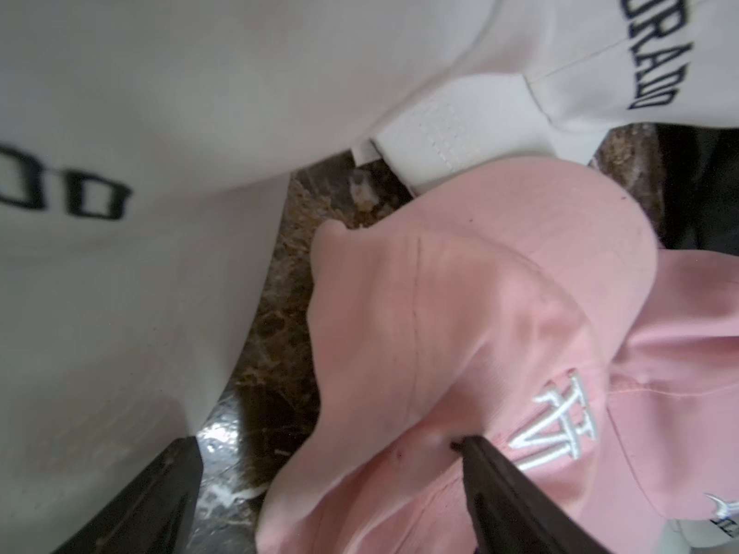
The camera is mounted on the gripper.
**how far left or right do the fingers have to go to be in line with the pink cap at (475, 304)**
right by 3.7cm

